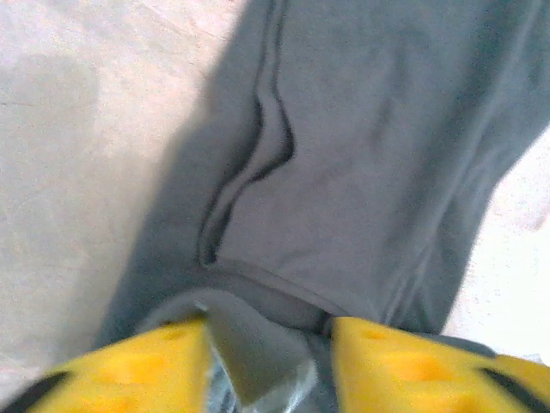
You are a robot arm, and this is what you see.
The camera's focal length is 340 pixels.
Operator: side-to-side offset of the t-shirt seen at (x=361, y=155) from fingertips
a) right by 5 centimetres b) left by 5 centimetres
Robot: a
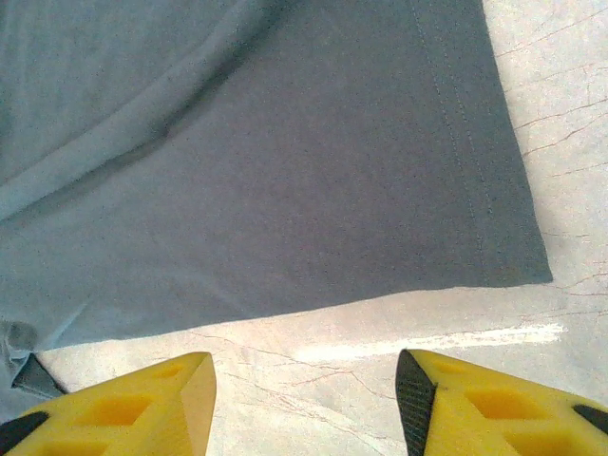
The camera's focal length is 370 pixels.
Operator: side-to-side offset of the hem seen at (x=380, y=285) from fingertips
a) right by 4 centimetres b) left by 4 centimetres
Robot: a
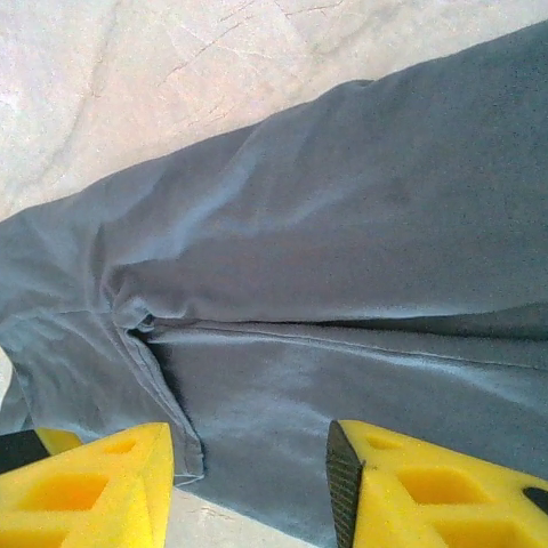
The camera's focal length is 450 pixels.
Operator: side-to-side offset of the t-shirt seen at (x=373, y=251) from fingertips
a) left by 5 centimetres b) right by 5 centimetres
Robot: b
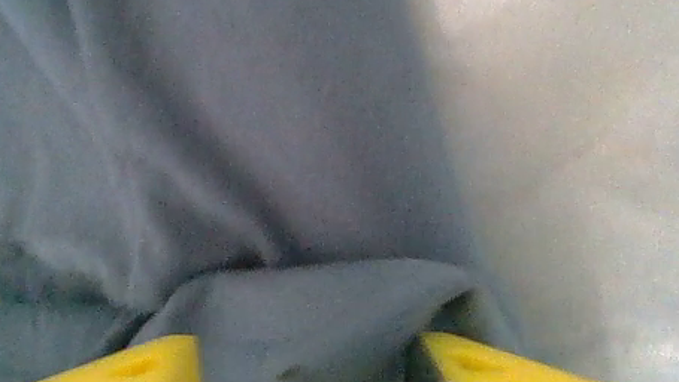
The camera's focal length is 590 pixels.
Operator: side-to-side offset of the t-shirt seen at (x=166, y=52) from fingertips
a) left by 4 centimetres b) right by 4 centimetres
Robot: a
